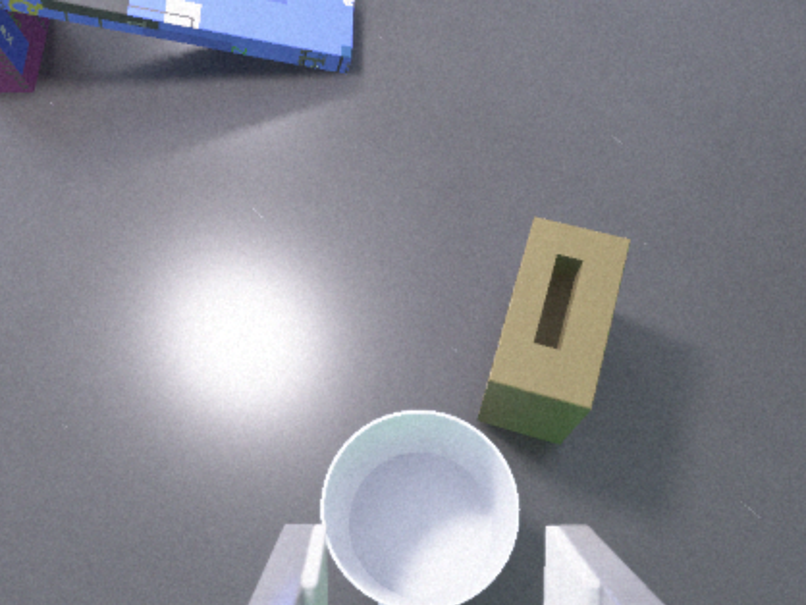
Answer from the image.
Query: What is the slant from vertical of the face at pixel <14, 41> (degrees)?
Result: 0
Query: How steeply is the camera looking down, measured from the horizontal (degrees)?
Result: 67
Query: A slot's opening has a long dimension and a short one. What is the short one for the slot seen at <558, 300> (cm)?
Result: 1.1
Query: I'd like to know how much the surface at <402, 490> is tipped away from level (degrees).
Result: 0
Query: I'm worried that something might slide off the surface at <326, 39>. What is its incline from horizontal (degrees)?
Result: 18
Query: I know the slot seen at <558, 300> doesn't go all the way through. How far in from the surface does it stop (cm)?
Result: 1.8
